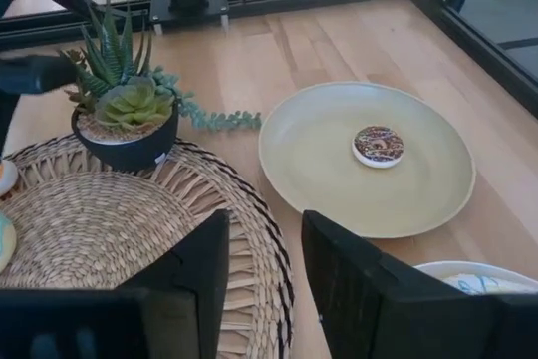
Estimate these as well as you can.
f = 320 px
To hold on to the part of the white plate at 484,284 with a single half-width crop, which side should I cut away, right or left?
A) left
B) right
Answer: A
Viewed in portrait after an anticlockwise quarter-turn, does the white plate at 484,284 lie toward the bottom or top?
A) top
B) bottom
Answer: A
